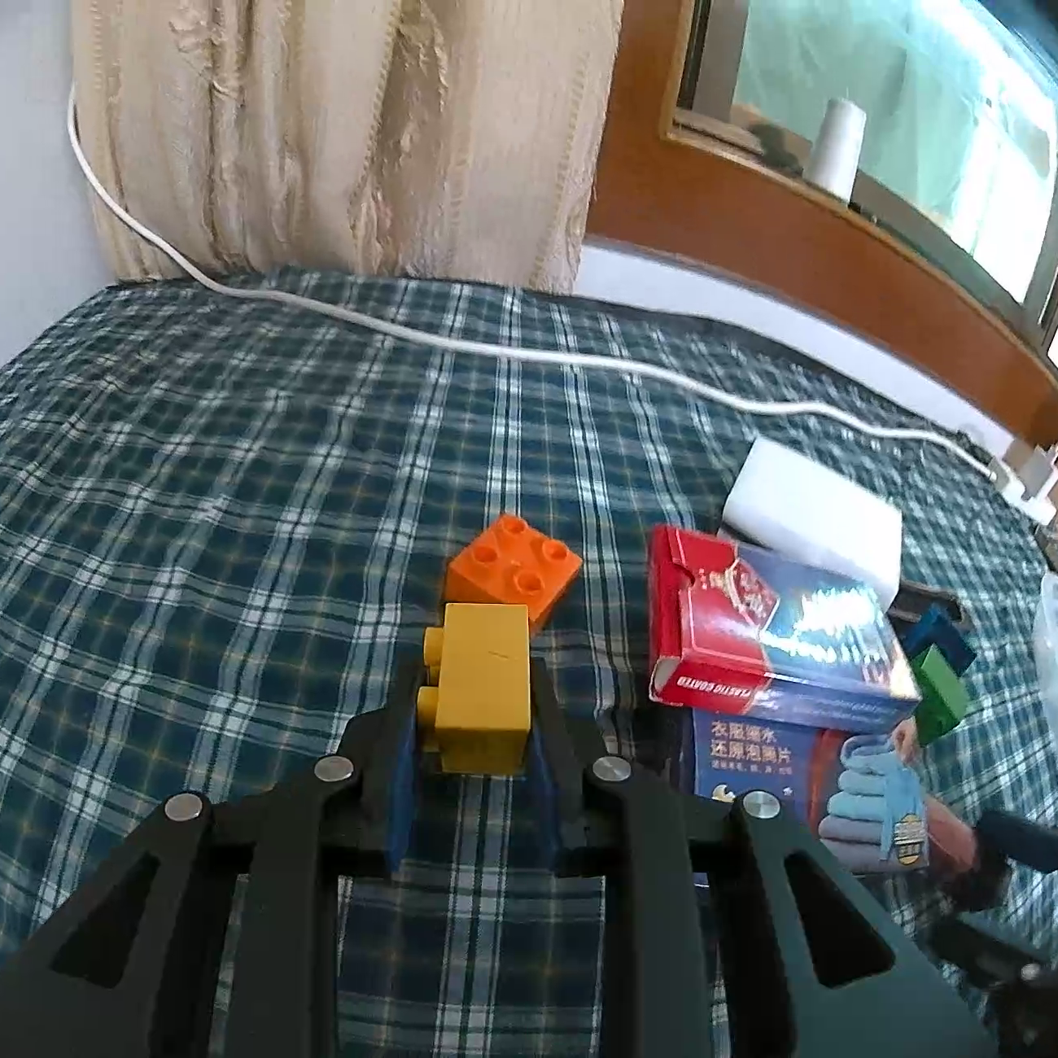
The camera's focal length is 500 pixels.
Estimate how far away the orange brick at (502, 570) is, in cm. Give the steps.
Physical size ≈ 3.2 cm
Edge pixels: (464, 548), (556, 601)
Apparent size = sqrt((556 - 464)^2 + (601 - 548)^2) = 106 px
Distance from the camera = focal length * physical size / apparent size = 500 * 3.2 / 106 = 15.1 cm
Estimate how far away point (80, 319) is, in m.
0.30
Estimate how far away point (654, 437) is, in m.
0.25
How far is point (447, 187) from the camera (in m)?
0.29
